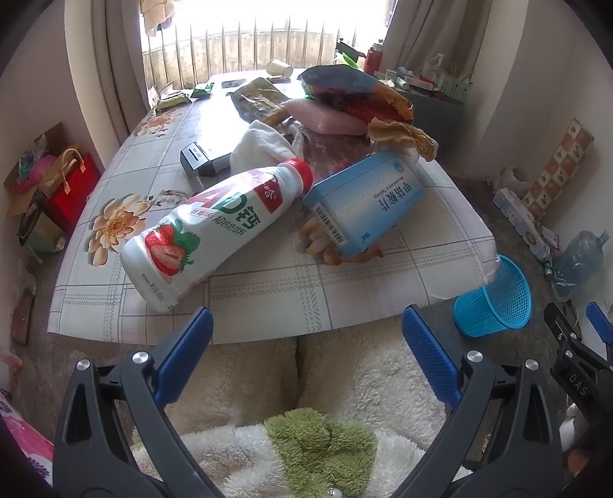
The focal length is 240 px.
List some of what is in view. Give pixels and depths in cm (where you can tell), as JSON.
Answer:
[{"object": "blue medicine box", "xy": [368, 199], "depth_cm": 22.0}, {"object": "white strawberry drink bottle", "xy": [215, 226], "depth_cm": 18.4}, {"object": "bin", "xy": [494, 303]}, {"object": "table", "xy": [268, 299], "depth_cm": 21.0}, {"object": "colourful bag", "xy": [345, 100], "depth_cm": 31.3}]

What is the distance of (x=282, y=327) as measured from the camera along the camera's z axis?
196 mm

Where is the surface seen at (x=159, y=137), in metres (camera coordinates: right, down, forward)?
(-0.309, -0.227, 0.381)

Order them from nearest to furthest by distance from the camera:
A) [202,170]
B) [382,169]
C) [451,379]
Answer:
[451,379] < [382,169] < [202,170]

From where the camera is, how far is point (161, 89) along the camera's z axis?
1.646m

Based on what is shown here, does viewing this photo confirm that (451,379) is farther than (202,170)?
No

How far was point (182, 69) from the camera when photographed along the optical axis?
60.94 inches

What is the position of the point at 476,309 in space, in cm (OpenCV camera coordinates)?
(49.0, 18.4, 53.9)

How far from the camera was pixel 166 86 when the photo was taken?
158.5 cm

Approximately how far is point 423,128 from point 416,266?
3.606 feet

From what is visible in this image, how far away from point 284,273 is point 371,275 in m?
0.086

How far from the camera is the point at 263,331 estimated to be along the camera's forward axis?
0.633 feet

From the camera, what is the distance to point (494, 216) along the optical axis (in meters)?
1.083

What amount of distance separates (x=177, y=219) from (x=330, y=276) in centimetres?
14.9

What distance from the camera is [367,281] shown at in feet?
0.738

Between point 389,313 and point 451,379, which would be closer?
point 451,379

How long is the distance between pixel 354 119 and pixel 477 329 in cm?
65.4

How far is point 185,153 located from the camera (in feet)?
0.952
